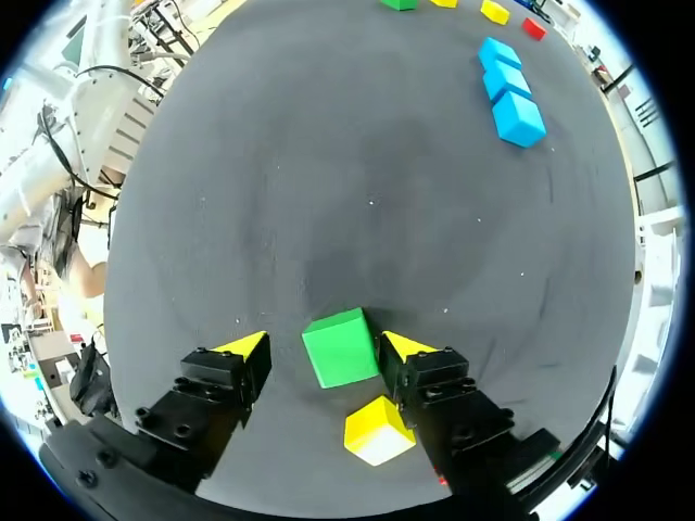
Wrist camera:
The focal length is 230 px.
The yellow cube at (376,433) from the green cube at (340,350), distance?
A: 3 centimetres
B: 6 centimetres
B
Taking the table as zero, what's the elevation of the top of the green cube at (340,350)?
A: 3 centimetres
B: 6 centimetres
A
